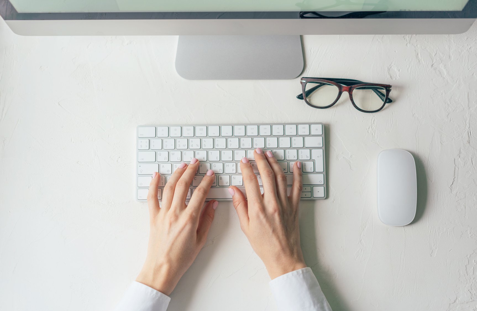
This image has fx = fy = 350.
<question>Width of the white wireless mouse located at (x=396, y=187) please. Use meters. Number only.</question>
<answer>0.055</answer>
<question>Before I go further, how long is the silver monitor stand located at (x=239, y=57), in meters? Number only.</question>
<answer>0.189</answer>
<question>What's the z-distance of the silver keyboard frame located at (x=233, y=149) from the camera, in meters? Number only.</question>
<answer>0.518</answer>
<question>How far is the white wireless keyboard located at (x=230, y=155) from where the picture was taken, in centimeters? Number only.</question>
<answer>51.6</answer>
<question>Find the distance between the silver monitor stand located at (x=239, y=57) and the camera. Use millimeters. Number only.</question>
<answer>522</answer>
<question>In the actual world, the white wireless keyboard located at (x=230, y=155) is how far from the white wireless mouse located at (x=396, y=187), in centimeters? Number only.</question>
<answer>24.4</answer>
